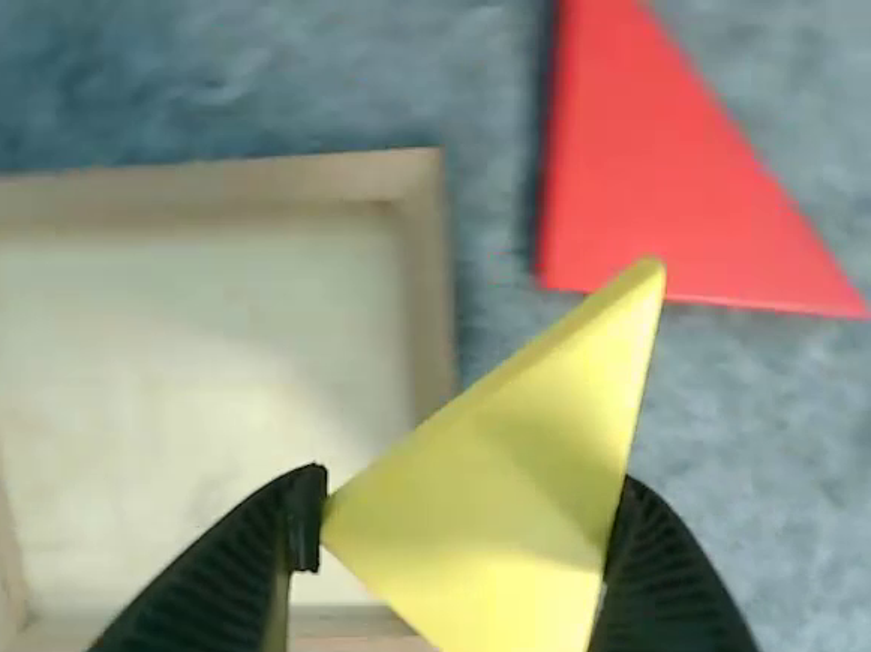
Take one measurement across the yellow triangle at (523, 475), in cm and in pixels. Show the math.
Real size ≈ 3.5 cm
Edges: (395, 448), (617, 496)
Size in pixels = √((617 − 395)² + (496 − 448)²) = 227 px
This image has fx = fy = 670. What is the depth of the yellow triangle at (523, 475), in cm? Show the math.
Depth = focal length × real size ÷ size in pixels = 670 × 3.5 ÷ 227 = 10.3 cm
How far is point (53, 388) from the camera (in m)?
0.16
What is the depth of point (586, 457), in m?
0.10
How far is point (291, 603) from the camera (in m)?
0.17
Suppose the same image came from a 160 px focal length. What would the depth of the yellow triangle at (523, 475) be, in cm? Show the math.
Depth = focal length × real size ÷ size in pixels = 160 × 3.5 ÷ 227 = 2.5 cm
